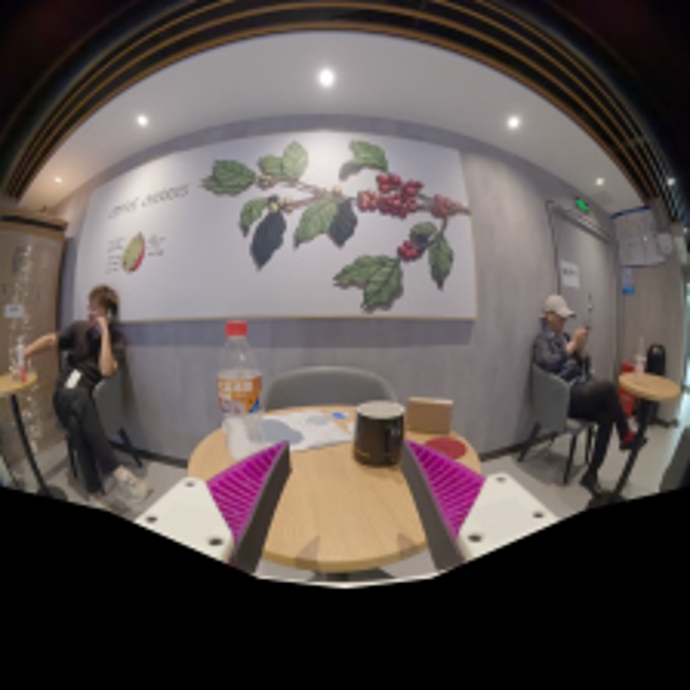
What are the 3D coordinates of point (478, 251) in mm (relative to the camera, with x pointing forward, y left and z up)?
(1550, -882, 613)

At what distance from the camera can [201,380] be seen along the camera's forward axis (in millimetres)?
1471

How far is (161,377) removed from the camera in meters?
1.44

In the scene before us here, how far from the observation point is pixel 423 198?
4.679 ft

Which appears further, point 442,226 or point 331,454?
point 442,226

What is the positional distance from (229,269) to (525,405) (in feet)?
7.50

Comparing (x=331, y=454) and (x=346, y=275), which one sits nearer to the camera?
(x=331, y=454)

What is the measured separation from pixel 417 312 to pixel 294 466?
1244mm

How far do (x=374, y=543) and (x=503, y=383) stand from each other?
1804mm

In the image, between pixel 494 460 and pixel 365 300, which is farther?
pixel 494 460

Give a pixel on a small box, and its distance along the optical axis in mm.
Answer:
[429, 417], 574 mm

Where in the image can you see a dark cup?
(380, 435)

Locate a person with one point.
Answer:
(90,377)

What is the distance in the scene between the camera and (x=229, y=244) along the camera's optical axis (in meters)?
1.35

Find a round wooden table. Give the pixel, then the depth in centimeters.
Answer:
[334, 503], 33.5 centimeters

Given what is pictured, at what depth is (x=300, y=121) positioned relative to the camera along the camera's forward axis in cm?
128.8

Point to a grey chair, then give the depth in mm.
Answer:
(328,389), 1379 mm

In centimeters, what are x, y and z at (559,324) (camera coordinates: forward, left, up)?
(150.3, -156.8, 13.8)

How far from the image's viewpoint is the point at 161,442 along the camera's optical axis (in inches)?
58.55

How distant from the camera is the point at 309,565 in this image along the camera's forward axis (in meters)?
0.22

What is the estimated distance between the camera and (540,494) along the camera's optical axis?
1.17 metres

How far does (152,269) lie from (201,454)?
4.715 ft
